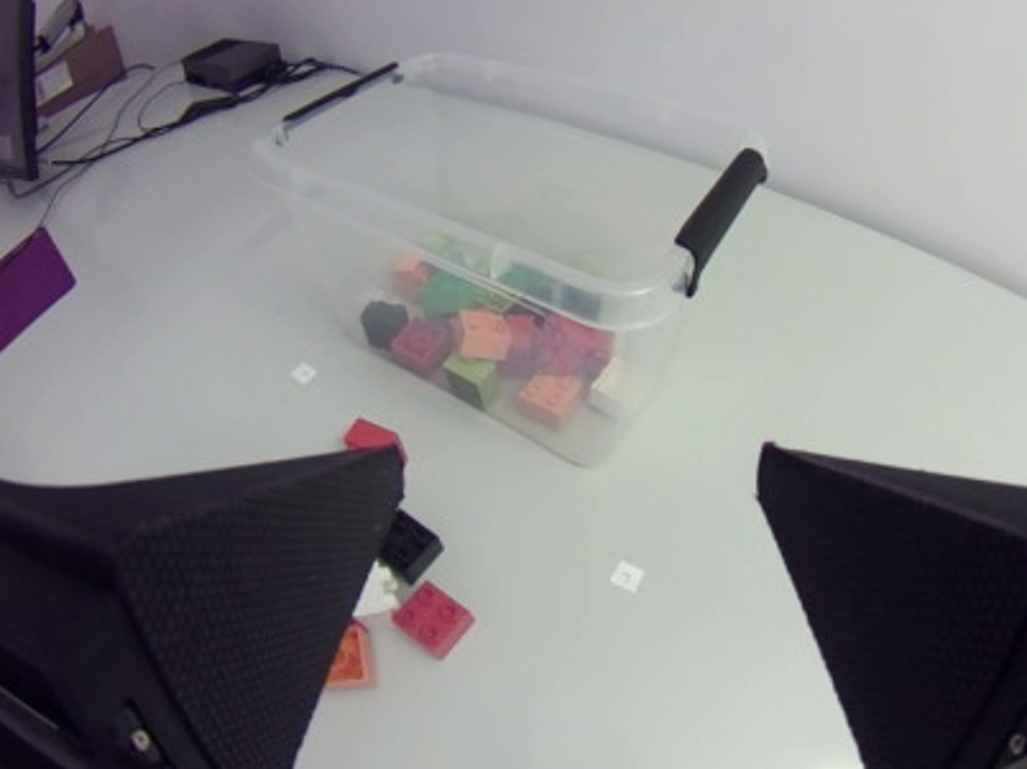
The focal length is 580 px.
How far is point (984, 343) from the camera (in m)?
0.454
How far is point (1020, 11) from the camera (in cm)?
36.7
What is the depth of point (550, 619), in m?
0.291
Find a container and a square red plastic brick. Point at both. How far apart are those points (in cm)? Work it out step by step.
Container: pixel (517, 197), depth ≈ 45.0 cm
Square red plastic brick: pixel (433, 616), depth ≈ 26.9 cm
Difference across the image ≈ 25.2 cm
Depth difference = 45.0 - 26.9 = 18.1 cm
Distance = √(difference across the image² + depth difference²) = √(25.2² + 18.1²) = 31.0 cm
